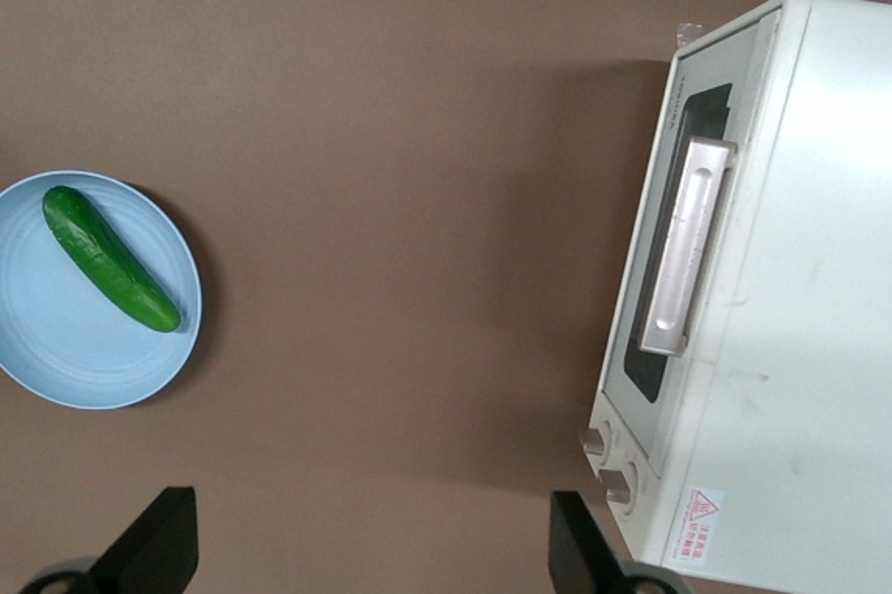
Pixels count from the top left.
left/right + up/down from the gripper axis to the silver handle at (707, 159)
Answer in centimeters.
Move 17.9 centimeters right and 10.2 centimeters up.
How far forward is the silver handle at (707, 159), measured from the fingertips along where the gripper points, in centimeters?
The silver handle at (707, 159): 21.7 centimeters.
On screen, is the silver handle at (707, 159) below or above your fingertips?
In the photo, the silver handle at (707, 159) is above the fingertips.
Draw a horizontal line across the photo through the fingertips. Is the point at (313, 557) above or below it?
The point at (313, 557) appears below the fingertips in the photo.
